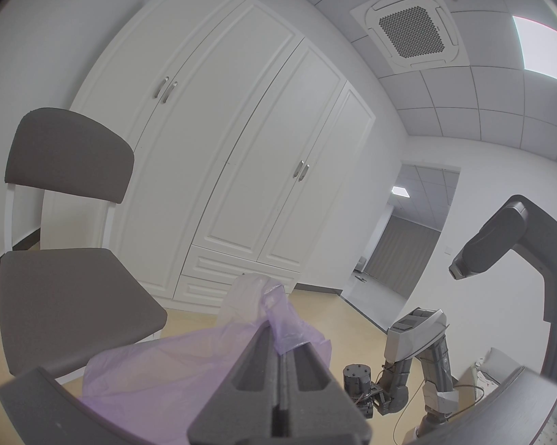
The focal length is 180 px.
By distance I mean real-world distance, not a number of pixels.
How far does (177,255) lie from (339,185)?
1091mm

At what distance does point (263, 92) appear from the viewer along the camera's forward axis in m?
0.77

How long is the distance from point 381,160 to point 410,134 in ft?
3.39

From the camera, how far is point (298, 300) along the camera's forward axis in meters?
1.80

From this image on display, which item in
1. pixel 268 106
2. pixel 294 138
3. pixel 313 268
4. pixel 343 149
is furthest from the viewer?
pixel 313 268

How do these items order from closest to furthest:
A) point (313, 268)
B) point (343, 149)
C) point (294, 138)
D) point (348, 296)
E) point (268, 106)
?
point (268, 106)
point (294, 138)
point (343, 149)
point (313, 268)
point (348, 296)

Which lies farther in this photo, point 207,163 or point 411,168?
point 411,168

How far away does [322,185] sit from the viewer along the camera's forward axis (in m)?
1.12

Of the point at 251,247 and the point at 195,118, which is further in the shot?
the point at 251,247

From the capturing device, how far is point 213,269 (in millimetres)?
920

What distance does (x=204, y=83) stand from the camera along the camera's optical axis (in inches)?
24.98

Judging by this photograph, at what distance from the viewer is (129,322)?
0.27 m

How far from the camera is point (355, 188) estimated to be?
2.09 metres

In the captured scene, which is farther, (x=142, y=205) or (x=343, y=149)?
(x=343, y=149)

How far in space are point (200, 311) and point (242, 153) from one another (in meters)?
0.95

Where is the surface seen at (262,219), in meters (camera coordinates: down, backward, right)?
(-0.016, -0.988, -0.087)

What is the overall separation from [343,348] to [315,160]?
1483 millimetres

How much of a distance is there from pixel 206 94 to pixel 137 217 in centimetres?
63.3

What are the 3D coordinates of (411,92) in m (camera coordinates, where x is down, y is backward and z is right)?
(-1.745, -1.676, 1.746)

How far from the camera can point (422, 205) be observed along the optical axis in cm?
430.6

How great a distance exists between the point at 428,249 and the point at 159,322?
621.8 cm

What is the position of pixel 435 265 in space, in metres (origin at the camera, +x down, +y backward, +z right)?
(0.495, -1.658, 1.907)

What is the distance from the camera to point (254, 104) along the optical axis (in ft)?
2.52
